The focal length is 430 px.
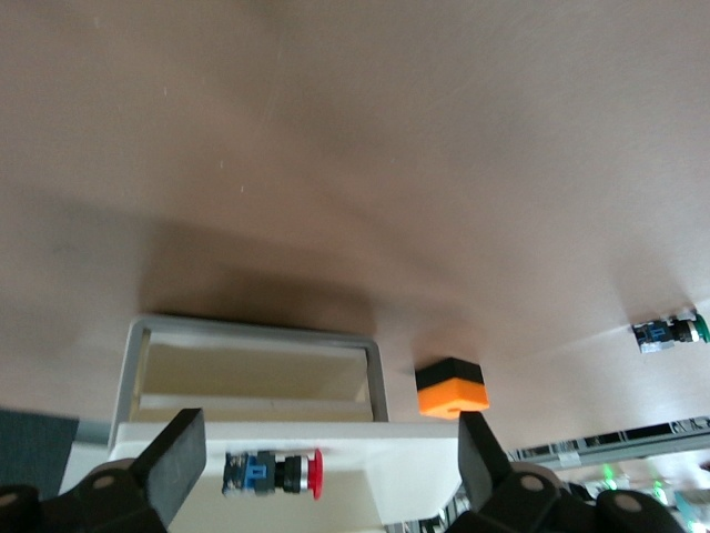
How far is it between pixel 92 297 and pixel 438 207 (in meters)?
0.347

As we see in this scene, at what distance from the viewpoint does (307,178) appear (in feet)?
1.011

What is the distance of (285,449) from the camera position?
0.366 meters

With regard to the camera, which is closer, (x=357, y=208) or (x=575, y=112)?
(x=575, y=112)

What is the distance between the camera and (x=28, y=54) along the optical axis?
0.222 m

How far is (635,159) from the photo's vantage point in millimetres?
314

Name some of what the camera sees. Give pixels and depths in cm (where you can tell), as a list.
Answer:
- drawer (388, 444)
- red button (273, 472): 36.8 cm

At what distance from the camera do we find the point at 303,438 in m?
0.353

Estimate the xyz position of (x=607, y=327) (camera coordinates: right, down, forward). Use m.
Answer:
(0.335, 0.075, 0.574)

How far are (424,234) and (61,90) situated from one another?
10.65 inches

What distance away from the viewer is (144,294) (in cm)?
42.7

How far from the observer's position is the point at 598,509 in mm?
98

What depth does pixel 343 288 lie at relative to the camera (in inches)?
17.46

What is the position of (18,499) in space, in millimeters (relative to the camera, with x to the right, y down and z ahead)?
(-76, 51, 95)

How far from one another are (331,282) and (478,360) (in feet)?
1.071

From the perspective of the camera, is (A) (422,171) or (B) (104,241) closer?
(A) (422,171)

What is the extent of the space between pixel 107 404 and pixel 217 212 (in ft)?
1.836

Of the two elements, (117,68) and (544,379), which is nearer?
(117,68)
